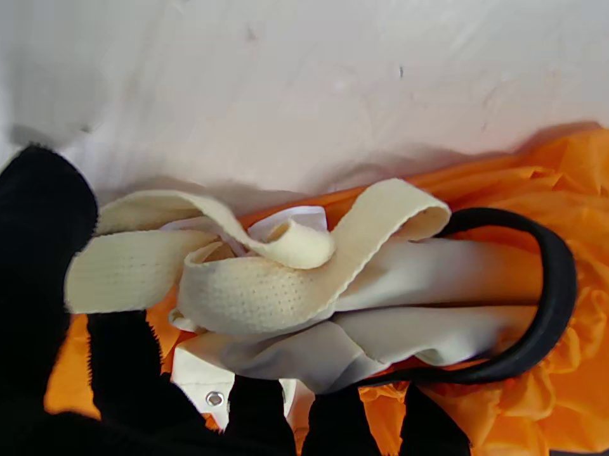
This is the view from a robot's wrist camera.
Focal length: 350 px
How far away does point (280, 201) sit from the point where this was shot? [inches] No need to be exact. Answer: 6 in
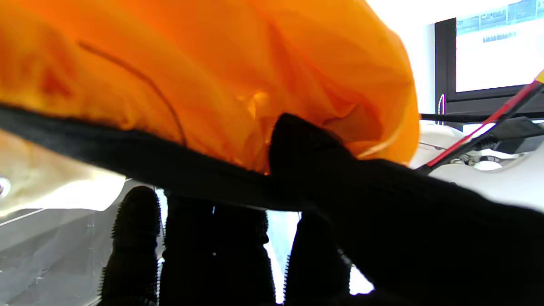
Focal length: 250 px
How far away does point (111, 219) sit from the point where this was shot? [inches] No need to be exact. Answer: 20 in
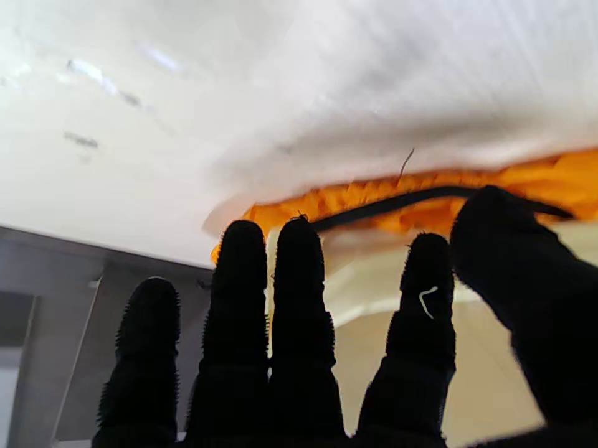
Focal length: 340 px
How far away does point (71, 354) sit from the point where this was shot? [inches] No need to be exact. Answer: 17 in
